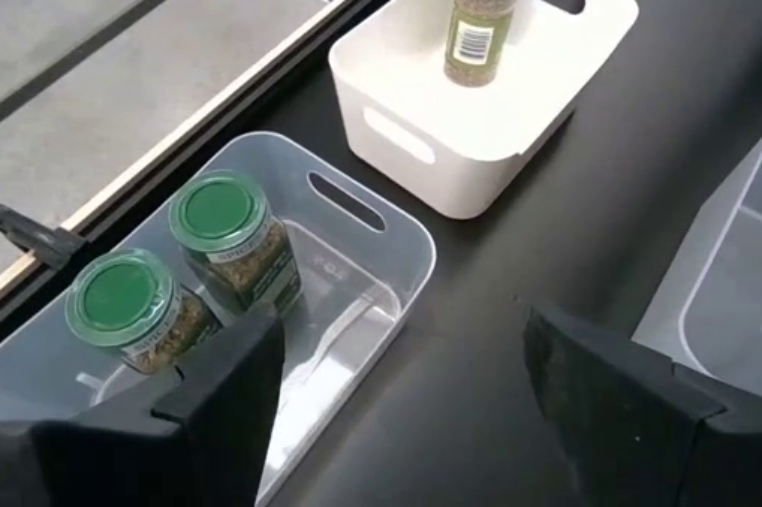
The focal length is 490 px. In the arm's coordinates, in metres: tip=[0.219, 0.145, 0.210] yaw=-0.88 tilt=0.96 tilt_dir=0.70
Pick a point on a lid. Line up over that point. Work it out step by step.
Lid: pixel (122, 289)
Where the gripper would land: (386, 478)
Error right in the image ~ -0.113 m
Error up in the image ~ 0.055 m
Image right, in the arm's axes = (cos(yaw), sin(yaw)) = (cos(-0.88), sin(-0.88)) = (0.637, -0.771)
Image up, in the arm's axes = (-sin(yaw), cos(yaw)) = (0.771, 0.637)
Move = error right * image right + error up * image up = -0.113 * (0.637, -0.771) + 0.055 * (0.771, 0.637) = (-0.030, 0.122) m
Target = tip + move = (0.219, 0.145) + (-0.030, 0.122) = (0.189, 0.267) m
Distance to move = sqrt((-0.030)**2 + 0.122**2) = 0.126 m
Lined up before the move (within 0.02 m)? 0.126 >= 0.02, so no
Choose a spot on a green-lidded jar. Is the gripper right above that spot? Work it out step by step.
Green-lidded jar: pixel (138, 317)
Where the gripper would land: (386, 478)
Error right in the image ~ -0.103 m
Error up in the image ~ 0.042 m
Image right, in the arm's axes = (cos(yaw), sin(yaw)) = (cos(-0.88), sin(-0.88)) = (0.637, -0.771)
Image up, in the arm's axes = (-sin(yaw), cos(yaw)) = (0.771, 0.637)
Move = error right * image right + error up * image up = -0.103 * (0.637, -0.771) + 0.042 * (0.771, 0.637) = (-0.033, 0.106) m
Target = tip + move = (0.219, 0.145) + (-0.033, 0.106) = (0.186, 0.251) m
Distance to move = sqrt((-0.033)**2 + 0.106**2) = 0.111 m
Lined up (within 0.02 m)? 0.111 >= 0.02, so no
